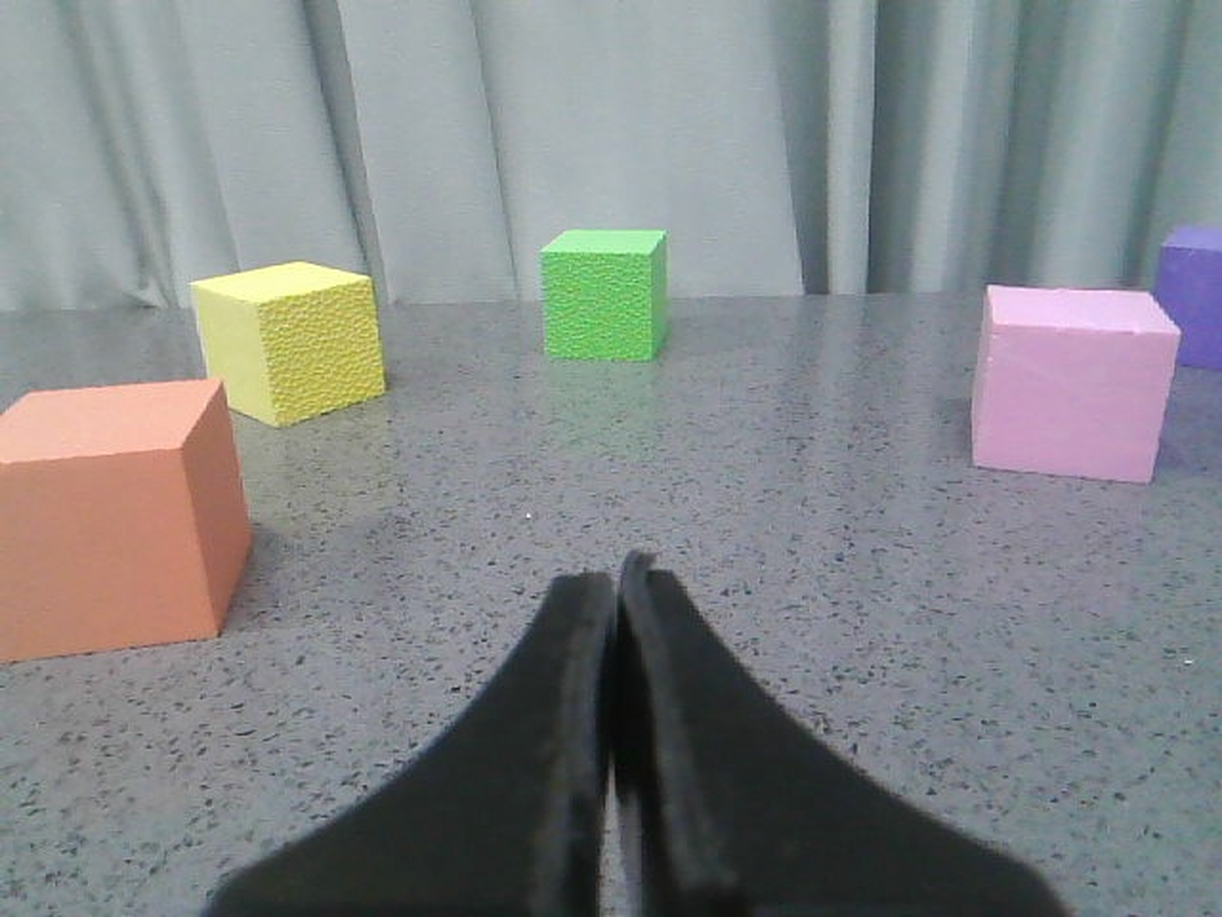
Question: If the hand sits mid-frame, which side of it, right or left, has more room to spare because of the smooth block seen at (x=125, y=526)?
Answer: Right.

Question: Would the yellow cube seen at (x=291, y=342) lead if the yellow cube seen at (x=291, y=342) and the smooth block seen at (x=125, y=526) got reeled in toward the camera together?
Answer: No.

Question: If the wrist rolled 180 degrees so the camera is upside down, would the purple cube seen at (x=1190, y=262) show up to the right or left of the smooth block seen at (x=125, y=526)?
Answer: Left.

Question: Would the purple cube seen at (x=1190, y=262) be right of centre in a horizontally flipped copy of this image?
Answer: No.

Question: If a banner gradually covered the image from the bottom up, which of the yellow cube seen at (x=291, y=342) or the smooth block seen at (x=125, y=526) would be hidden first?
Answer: The smooth block.

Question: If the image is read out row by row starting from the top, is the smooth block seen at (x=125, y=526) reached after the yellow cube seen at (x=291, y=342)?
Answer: Yes.

